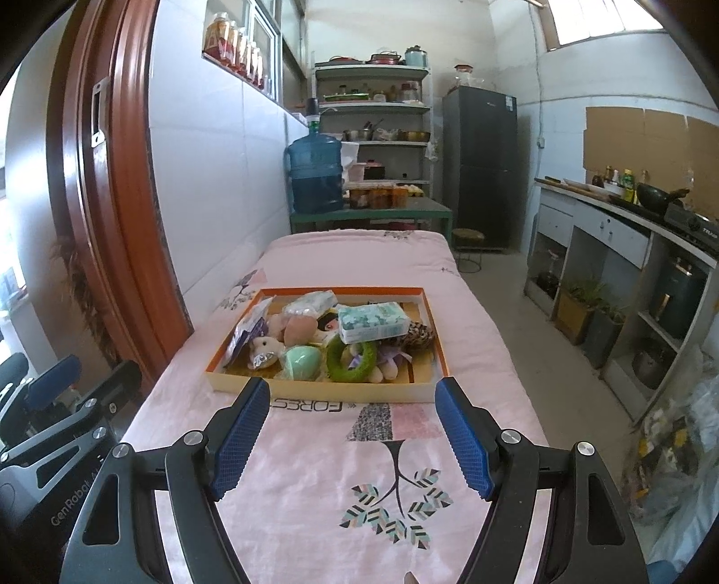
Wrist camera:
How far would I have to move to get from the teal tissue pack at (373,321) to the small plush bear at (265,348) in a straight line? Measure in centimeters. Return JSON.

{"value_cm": 14.7}

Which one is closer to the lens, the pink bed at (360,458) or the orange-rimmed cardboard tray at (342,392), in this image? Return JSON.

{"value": "pink bed"}

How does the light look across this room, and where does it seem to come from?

Soft daylight, brightest at the windows

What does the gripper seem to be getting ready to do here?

Possibly picking or sorting assorted items

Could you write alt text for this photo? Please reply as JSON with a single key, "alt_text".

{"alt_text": "Black gripper jaws with blue pads in front of a shallow box of soft toys and packets on a pink cloth, with kitchen shelves and a dark fridge behind."}

